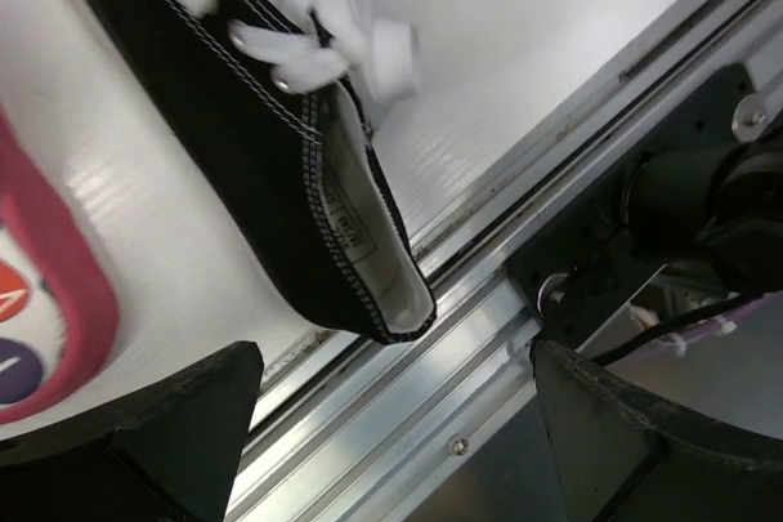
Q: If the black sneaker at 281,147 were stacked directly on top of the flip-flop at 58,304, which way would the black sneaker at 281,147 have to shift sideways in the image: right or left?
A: Left.
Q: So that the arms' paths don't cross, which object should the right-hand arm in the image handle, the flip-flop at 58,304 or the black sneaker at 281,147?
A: The black sneaker.
